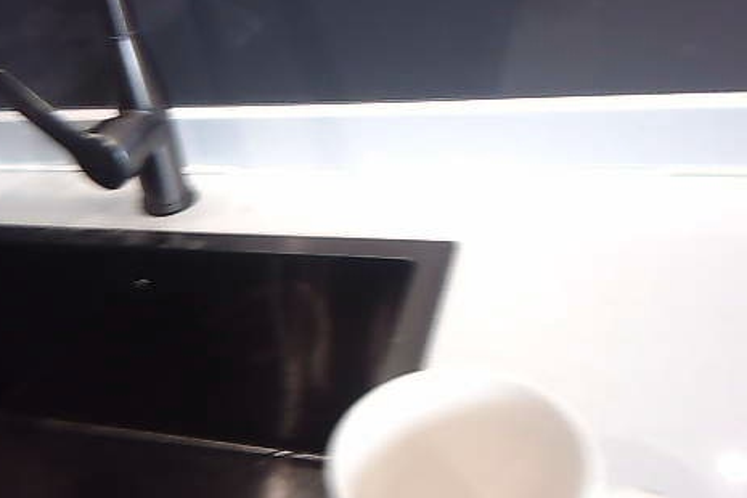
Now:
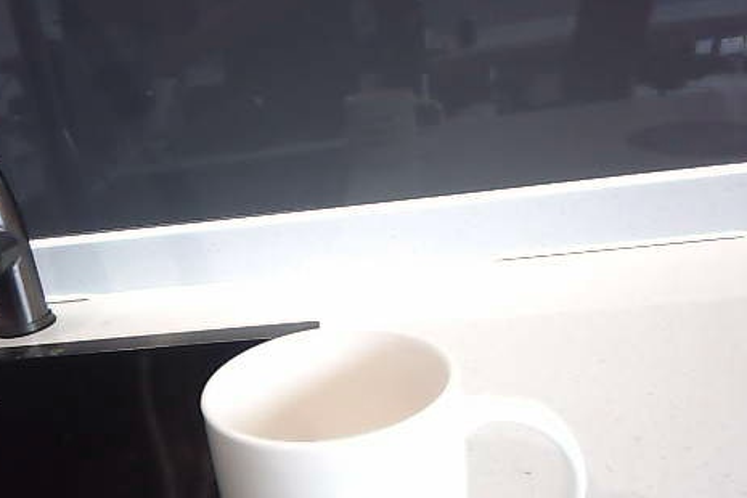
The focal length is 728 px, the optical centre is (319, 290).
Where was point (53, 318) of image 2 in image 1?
[194, 198]
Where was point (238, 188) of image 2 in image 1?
[385, 67]
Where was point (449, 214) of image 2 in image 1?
[621, 119]
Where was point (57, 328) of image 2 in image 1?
[197, 210]
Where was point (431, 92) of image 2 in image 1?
out of view
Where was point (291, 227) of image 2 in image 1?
[439, 118]
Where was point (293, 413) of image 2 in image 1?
[420, 448]
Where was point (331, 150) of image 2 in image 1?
[495, 31]
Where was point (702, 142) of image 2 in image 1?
out of view
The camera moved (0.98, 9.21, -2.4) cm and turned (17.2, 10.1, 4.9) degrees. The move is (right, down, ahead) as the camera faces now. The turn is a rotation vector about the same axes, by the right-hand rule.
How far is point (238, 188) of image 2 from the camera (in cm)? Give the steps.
Same point in image 1: (385, 67)
Lens distortion: small
Without the rotation = (385, 67) rotated by (-17.2, -10.1, -4.9) degrees = (246, 293)
Disparity in y = 293 - 188 = 105 px
Pixels from centre = 293 - 290 = 3 px
Depth = (focal length * move down - pixels from centre * move ahead) / disparity = (728 * 9.21 - 3 * (-2.4)) / 105 = (6704.88 - (-7.2)) / 105 = 6712.08 / 105 = 63.9 cm
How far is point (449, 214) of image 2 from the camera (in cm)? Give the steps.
Same point in image 1: (621, 119)
Lens distortion: small
Without the rotation = (621, 119) rotated by (-17.2, -10.1, -4.9) degrees = (468, 326)
Disparity in y = 326 - 214 = 112 px
Pixels from centre = 326 - 290 = 36 px
Depth = (focal length * move down - pixels from centre * move ahead) / disparity = (728 * 9.21 - 36 * (-2.4)) / 112 = (6704.88 - (-86.4)) / 112 = 6791.28 / 112 = 60.6 cm
